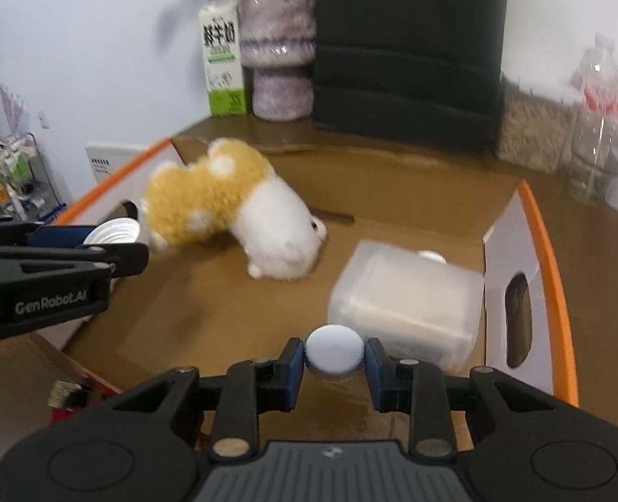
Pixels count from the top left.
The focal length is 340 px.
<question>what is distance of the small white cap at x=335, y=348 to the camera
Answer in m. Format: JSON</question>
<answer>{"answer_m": 0.144}</answer>
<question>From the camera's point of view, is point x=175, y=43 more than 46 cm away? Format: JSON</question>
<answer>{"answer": true}</answer>
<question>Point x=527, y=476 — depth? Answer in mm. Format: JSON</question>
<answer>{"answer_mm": 39}</answer>
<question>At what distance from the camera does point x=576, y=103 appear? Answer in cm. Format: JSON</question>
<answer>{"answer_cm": 30.8}</answer>
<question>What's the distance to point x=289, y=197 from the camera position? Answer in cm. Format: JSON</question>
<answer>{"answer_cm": 25.0}</answer>
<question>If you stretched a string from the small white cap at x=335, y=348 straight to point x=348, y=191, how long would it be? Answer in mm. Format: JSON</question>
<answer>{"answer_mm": 177}</answer>
